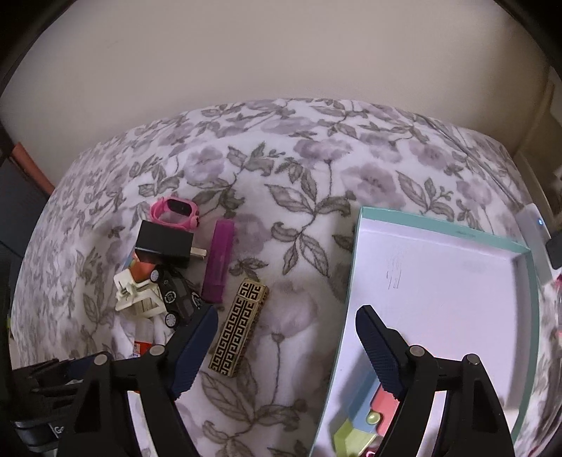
From this photo, how wide is the gold patterned case? Approx. 2.3 cm.
Guess how far the gold patterned case is from the lens. Approx. 15.2 cm.
What distance separates the floral blanket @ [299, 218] from the camera? Approx. 20.5 cm.
